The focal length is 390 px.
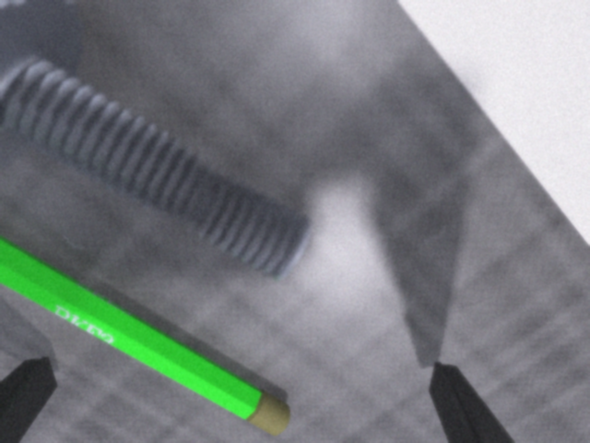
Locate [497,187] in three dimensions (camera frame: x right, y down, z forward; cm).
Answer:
(3.9, -0.7, 7.5)

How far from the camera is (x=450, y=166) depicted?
0.073 meters

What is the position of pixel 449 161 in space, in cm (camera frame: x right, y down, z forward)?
(2.9, -1.1, 7.3)

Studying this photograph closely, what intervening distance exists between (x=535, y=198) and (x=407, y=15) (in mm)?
43

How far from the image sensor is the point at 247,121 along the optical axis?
0.069m

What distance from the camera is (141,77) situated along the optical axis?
0.066 metres

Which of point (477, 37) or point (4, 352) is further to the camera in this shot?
point (4, 352)

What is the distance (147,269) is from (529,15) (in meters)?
0.083

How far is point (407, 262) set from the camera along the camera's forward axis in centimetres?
8.1

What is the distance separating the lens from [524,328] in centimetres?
8.9

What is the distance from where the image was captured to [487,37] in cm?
6.5

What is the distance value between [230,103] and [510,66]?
4.9cm

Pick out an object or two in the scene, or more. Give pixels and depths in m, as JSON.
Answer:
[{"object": "pencil", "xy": [138, 338], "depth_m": 0.079}]

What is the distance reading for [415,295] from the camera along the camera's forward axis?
0.278ft

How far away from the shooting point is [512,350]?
0.091 m
